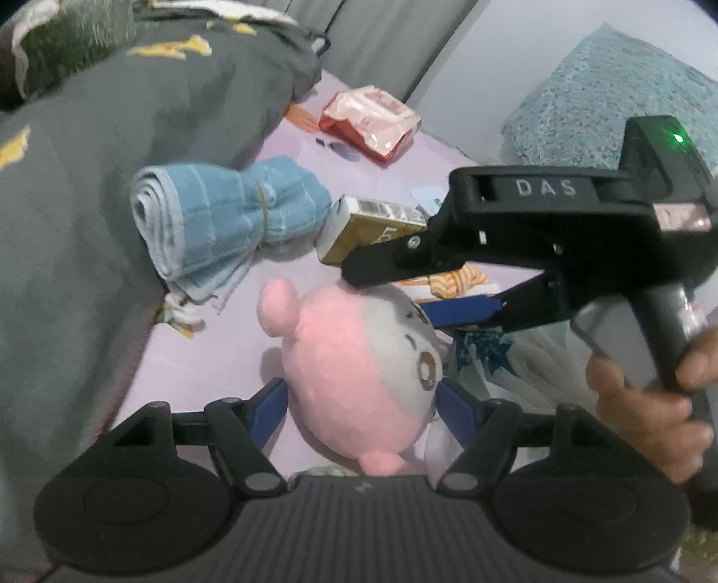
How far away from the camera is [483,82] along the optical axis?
5.344 ft

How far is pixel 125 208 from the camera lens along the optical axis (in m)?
0.137

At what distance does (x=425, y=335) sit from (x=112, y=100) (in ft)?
0.806

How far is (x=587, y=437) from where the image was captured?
0.071 m

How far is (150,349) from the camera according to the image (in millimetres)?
144

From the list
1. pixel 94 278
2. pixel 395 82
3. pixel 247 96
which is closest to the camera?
pixel 94 278

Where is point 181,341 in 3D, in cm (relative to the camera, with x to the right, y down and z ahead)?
(-9.4, 2.0, 15.6)

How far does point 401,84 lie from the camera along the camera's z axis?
190.8cm

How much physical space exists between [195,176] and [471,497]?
6.79 inches

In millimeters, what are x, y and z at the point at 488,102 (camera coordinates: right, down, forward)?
(805, -1271, 1712)

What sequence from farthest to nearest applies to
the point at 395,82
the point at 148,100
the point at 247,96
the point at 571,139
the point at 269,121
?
the point at 395,82, the point at 571,139, the point at 269,121, the point at 247,96, the point at 148,100

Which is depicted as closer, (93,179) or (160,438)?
(160,438)

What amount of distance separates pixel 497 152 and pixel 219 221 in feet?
7.307

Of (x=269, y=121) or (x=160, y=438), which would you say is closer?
(x=160, y=438)

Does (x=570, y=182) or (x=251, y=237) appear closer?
(x=570, y=182)

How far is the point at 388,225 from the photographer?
23.5 centimetres

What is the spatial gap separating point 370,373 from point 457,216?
7.1 cm

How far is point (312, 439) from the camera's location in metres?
0.166

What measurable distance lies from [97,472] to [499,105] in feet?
7.528

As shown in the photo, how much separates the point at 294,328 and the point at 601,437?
0.391ft

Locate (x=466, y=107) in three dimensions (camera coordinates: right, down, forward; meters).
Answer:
(0.679, -1.247, 1.782)

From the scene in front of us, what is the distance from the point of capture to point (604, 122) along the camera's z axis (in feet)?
3.549

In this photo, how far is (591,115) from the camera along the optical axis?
3.783ft
